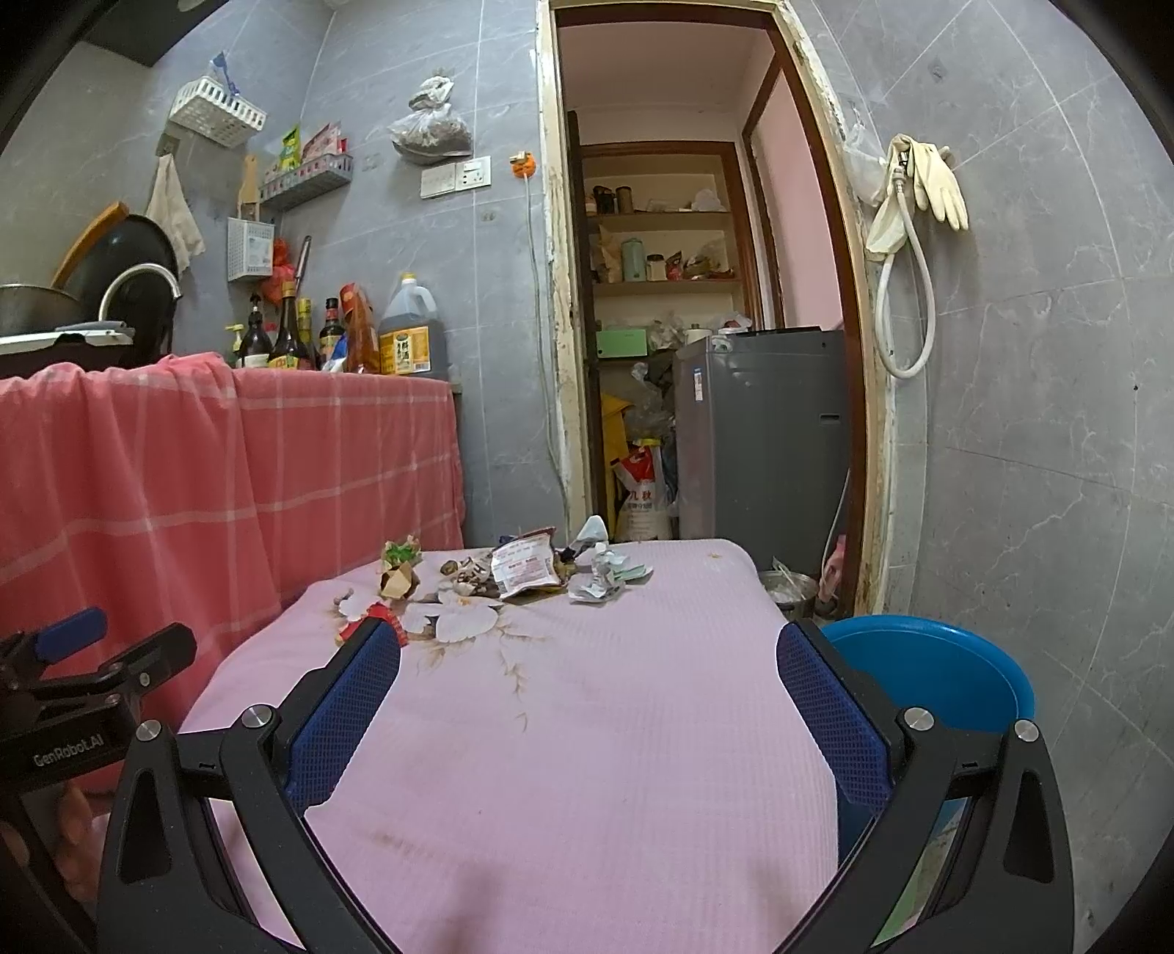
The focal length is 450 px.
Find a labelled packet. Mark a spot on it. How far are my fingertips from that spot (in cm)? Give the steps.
Where the fingertips would meet: pixel (585, 613), depth ≈ 12.9 cm
Labelled packet: pixel (524, 572), depth ≈ 37.2 cm
Forward = object depth − fingertip depth = 37.2 − 12.9 = 24.3 cm
Right of the fingertips ≈ -4.9 cm
Down from the fingertips ≈ 3.3 cm
Straight-line distance = √(forward² + right² + down²) = √(24.3² + (-4.9)² + 3.3²) = 25.0 cm
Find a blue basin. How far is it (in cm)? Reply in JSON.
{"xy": [932, 675], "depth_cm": 37.7}
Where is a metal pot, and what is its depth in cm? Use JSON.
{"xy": [789, 587], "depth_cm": 118.4}
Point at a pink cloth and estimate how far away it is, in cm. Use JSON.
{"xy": [602, 719], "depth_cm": 21.8}
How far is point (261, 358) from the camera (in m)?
0.742
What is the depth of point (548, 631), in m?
0.300
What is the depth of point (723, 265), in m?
2.021
